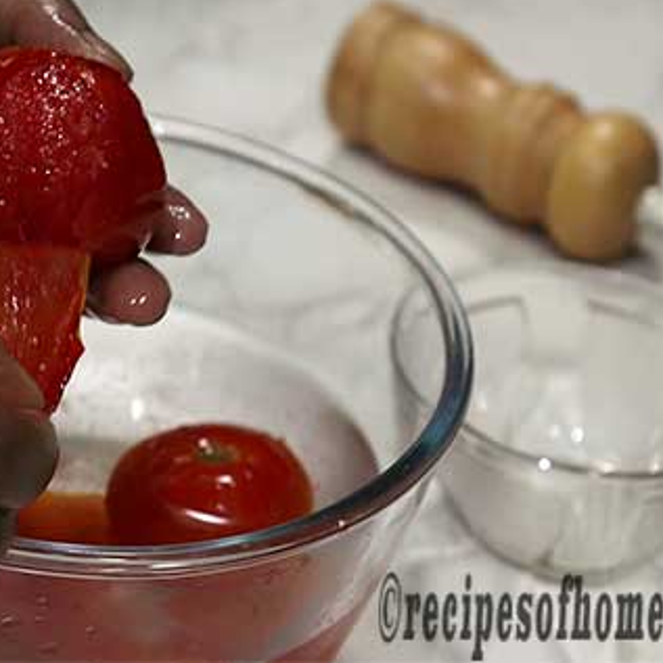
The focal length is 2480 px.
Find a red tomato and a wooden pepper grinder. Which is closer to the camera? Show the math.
Red tomato: at (42, 191), depth: about 64.1 cm
Wooden pepper grinder: at (496, 134), depth: about 91.5 cm
Comparison: 64.1 < 91.5
Closer to the camera: red tomato
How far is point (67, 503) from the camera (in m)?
0.73
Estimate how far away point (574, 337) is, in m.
0.87
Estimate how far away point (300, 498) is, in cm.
72.8
